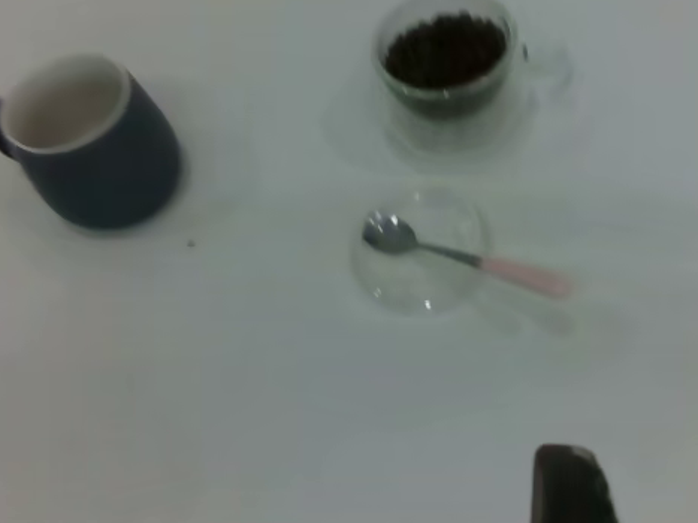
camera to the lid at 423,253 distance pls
55.3 cm
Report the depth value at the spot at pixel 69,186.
56.5 cm
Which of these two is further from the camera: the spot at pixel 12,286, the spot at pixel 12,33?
The spot at pixel 12,33
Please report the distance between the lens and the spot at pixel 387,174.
58.7 cm
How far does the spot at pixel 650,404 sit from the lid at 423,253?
15.9 cm
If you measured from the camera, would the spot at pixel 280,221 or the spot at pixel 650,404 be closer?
The spot at pixel 650,404
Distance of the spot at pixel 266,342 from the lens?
54.2 cm
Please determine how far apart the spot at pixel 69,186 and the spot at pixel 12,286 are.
8.3 cm
